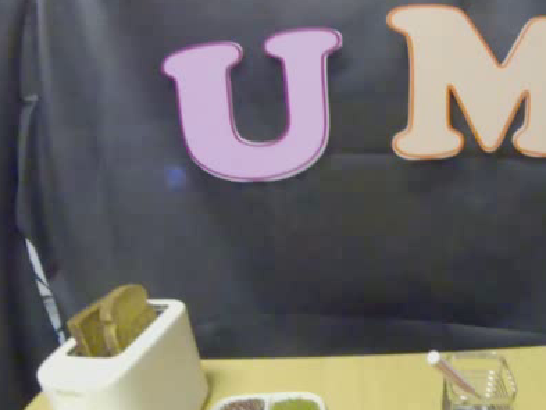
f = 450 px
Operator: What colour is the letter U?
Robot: Light purple
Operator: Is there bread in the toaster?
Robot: Yes, there are slices of bread sticking out of the toaster.
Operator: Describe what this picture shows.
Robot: A white toaster holding bread, a small divided dish and a clear glass with a stick in it are on a light yellowish table, in front of a dark cloth with a purple U and a peach M on it.
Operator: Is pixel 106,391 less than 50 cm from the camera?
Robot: yes
